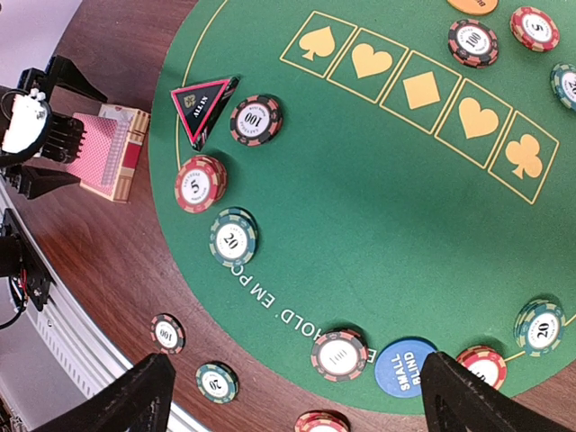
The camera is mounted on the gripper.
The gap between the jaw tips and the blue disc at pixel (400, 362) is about 13.3 cm.
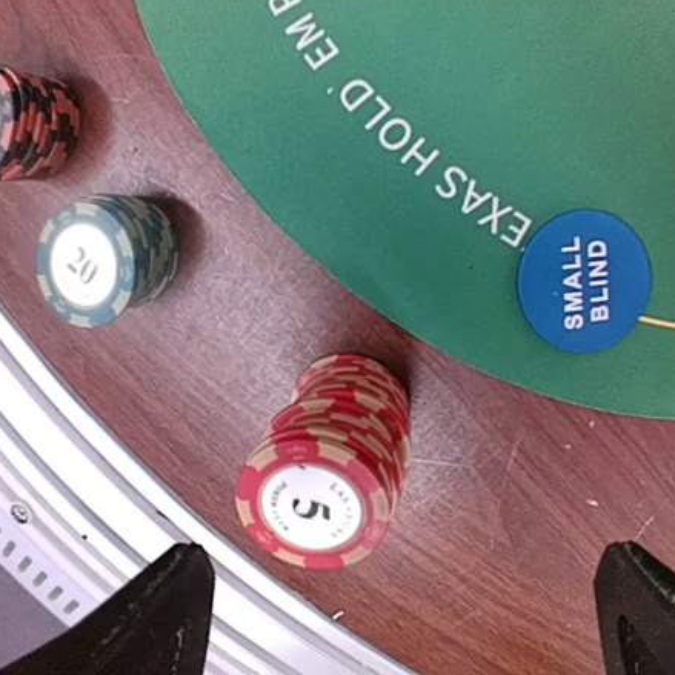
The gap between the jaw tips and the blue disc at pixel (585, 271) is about 11.6 cm.
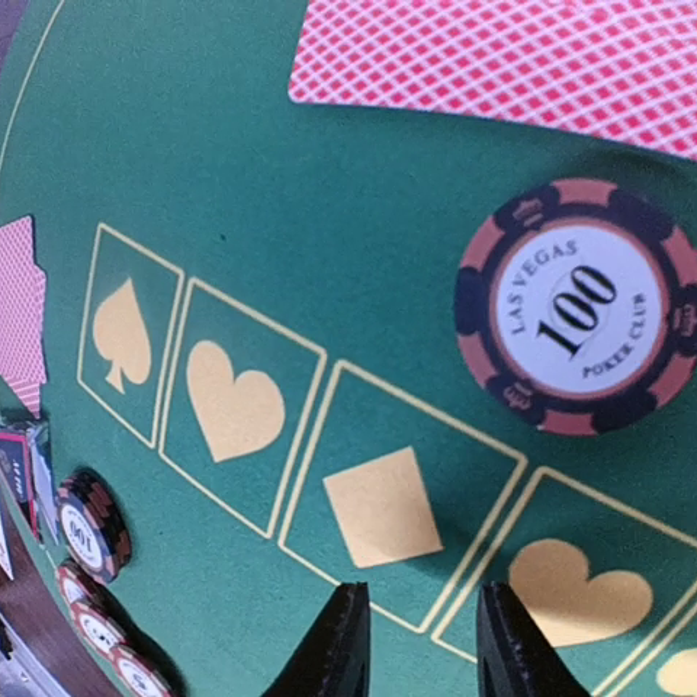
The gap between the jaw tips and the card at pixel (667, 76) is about 10.9 cm.
